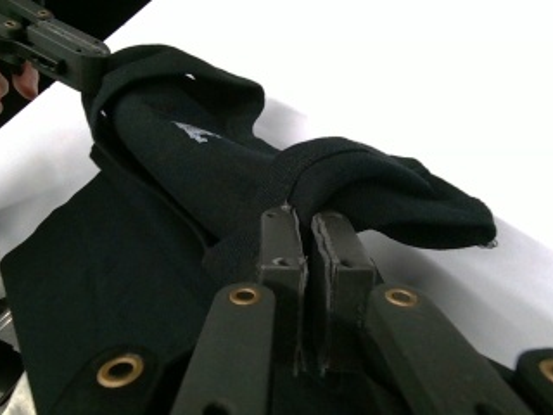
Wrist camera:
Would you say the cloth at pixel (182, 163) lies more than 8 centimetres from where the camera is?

Yes.

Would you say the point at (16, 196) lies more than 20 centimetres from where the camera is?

Yes.

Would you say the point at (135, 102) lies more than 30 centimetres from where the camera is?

No.

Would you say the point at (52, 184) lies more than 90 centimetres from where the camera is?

No.

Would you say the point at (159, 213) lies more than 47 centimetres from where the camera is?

No.

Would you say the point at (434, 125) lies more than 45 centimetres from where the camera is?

No.

